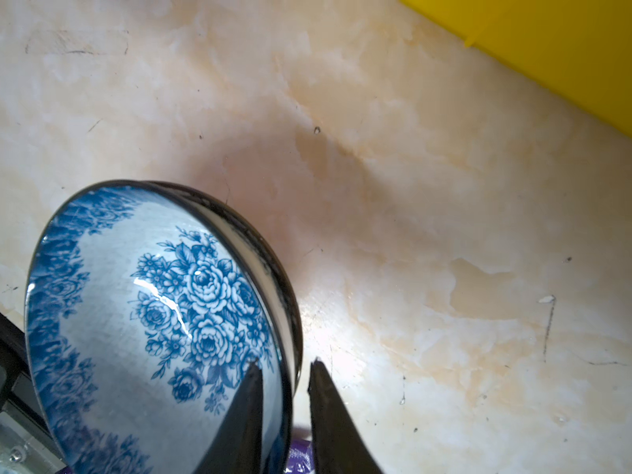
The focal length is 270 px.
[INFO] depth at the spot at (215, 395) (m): 0.129
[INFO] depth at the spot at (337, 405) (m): 0.074
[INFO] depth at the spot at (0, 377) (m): 0.172
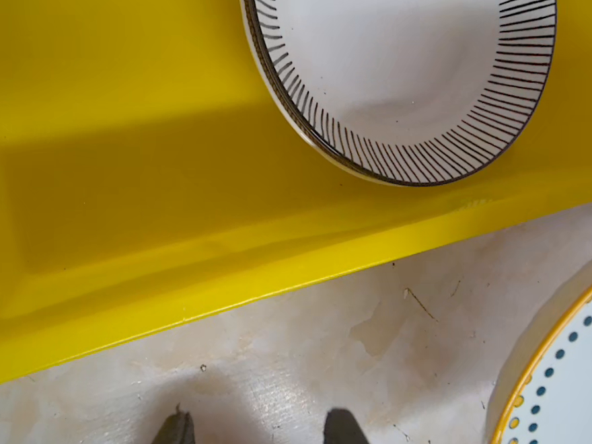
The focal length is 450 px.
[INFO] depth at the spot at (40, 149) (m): 0.218
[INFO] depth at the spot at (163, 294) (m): 0.160
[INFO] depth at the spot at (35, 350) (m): 0.143
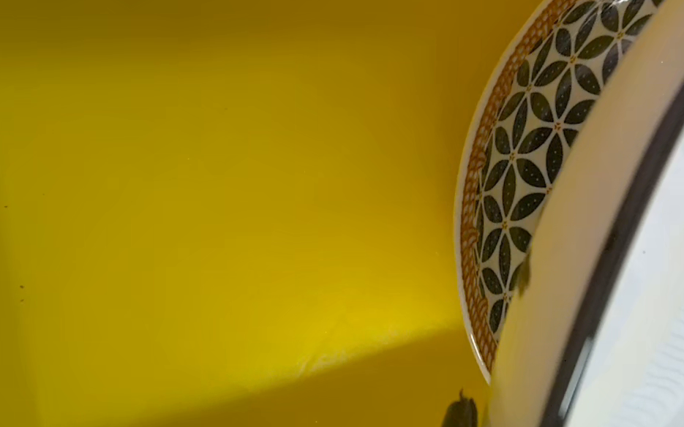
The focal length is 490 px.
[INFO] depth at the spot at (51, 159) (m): 0.176
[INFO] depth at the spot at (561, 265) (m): 0.062
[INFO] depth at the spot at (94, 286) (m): 0.186
